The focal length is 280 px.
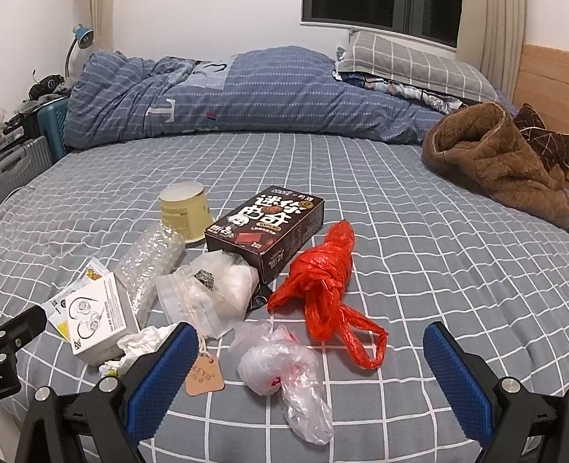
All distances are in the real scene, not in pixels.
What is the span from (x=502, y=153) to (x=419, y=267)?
1.524 ft

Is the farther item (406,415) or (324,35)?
(324,35)

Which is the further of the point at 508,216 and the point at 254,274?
the point at 508,216

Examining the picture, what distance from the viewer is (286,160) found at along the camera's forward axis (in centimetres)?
69.9

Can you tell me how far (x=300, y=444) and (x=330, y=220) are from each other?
1.074ft

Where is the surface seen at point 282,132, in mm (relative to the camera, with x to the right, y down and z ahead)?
(-10, -340, 921)

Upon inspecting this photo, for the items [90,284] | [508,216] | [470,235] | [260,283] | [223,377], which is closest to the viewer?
[223,377]

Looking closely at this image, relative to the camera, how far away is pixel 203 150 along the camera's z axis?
2.557ft

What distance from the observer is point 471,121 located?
0.552 m

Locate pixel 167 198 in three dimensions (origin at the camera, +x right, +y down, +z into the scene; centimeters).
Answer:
(-16.2, -4.7, 35.8)

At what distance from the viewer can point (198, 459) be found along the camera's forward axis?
15.9cm

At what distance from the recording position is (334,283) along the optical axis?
24.2 centimetres

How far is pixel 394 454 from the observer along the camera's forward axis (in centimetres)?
15.9

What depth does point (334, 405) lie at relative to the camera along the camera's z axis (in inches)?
7.55

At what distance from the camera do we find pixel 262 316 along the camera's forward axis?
11.05 inches

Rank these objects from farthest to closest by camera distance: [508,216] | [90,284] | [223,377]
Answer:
[508,216]
[90,284]
[223,377]

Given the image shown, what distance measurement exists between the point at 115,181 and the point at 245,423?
0.657m

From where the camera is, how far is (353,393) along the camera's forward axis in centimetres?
20.1

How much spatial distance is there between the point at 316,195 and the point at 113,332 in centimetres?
40.7

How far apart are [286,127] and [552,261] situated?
2.763 feet

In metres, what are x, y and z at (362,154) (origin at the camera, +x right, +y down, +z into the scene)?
(0.219, -0.223, 0.753)

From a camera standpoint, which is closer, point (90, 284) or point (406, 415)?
point (406, 415)

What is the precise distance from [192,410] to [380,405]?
0.160 m
